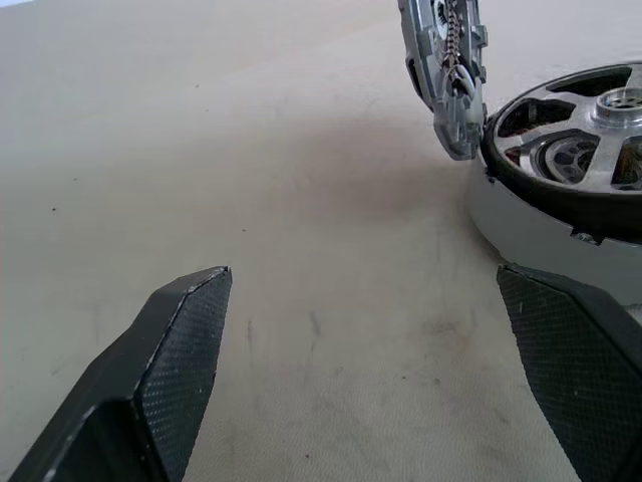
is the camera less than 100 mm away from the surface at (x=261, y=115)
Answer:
no
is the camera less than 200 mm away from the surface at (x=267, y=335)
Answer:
yes
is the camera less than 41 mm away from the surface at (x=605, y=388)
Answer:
no
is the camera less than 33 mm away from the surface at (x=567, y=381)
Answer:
no
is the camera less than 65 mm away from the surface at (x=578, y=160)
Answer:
no
